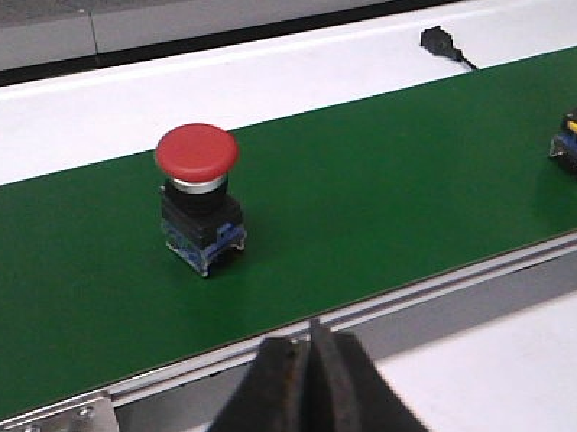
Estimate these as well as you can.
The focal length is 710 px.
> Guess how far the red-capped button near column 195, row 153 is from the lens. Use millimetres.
Maybe 320 millimeters.
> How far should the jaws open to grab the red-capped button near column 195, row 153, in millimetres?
37 millimeters, roughly.
